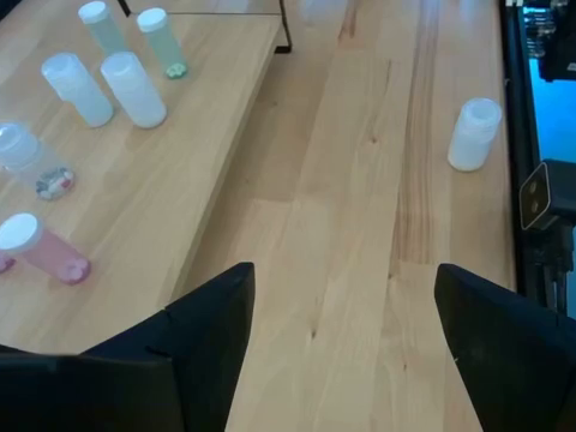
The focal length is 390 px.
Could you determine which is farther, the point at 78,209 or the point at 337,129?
the point at 337,129

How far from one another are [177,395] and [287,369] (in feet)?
0.772

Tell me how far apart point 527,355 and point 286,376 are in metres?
0.236

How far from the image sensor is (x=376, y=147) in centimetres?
38.1

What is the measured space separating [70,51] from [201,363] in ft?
1.988

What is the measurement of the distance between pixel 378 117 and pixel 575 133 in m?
1.338

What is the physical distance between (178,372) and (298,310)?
0.815 ft

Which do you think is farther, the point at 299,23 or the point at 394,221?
the point at 299,23

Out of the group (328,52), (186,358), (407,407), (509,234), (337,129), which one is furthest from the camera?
(328,52)

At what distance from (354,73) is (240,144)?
158 mm

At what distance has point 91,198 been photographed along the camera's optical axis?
33.8 centimetres

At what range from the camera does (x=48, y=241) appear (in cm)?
26.1

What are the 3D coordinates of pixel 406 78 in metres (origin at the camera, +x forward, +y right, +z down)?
(0.428, 0.133, -0.154)

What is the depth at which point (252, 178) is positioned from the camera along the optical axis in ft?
1.252

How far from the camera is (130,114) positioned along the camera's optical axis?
362mm

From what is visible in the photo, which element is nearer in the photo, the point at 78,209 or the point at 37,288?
the point at 37,288

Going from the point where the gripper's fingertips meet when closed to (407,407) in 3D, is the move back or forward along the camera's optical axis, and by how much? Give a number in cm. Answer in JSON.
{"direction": "forward", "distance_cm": 14.8}

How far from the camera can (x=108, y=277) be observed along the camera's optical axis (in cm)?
29.4

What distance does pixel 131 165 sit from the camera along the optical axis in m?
0.352

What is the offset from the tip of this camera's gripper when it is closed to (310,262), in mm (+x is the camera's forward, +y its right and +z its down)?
(216, 3, 19)

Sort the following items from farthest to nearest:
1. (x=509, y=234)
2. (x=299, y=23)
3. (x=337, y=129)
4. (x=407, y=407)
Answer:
1. (x=299, y=23)
2. (x=337, y=129)
3. (x=509, y=234)
4. (x=407, y=407)

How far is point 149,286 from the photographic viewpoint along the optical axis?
28.6cm

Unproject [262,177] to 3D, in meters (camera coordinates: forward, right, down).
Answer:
(0.381, -0.025, -0.038)

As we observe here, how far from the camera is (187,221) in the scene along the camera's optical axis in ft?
1.020

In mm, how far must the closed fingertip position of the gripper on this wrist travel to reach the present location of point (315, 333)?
196

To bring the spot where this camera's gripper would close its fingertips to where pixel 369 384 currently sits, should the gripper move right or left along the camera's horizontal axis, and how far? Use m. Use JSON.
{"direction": "right", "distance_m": 0.041}

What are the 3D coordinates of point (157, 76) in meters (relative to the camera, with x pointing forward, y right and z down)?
(0.415, -0.136, -0.147)
